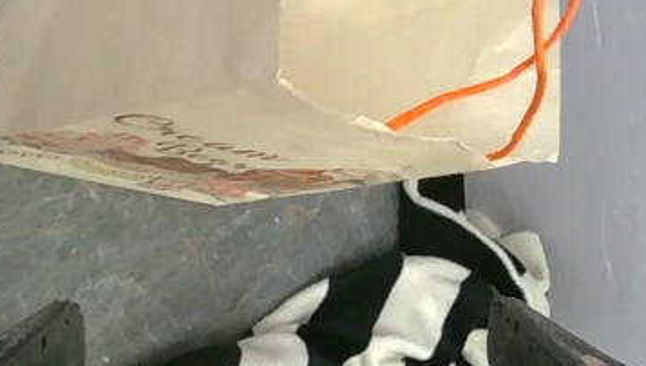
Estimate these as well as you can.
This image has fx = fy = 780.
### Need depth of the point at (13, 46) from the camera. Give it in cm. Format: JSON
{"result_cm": 39.1}

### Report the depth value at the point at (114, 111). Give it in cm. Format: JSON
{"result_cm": 32.5}

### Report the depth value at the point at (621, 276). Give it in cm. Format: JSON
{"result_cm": 80.9}

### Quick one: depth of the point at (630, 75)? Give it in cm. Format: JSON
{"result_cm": 75.7}

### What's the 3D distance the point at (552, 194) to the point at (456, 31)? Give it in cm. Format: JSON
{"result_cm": 41.9}

